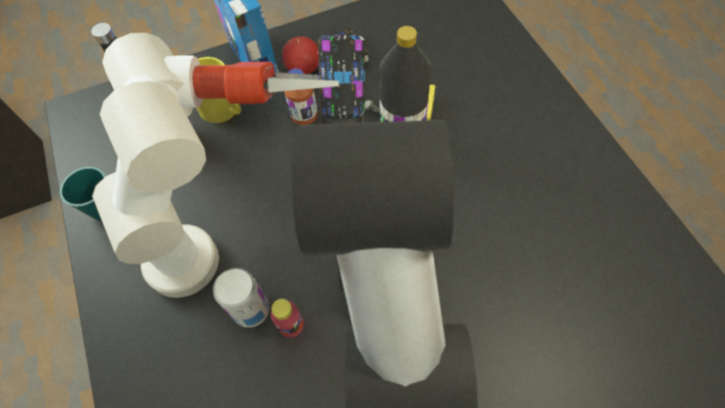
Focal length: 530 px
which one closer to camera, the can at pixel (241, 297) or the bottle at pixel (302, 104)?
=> can
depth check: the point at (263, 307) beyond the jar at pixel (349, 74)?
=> yes
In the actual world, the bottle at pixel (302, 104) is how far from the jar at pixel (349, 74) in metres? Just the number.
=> 0.307
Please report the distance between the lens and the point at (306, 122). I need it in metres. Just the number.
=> 1.122
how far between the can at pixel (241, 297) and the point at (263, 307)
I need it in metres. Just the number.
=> 0.079
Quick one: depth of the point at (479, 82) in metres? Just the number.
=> 1.161
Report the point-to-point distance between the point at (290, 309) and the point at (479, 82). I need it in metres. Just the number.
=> 0.658
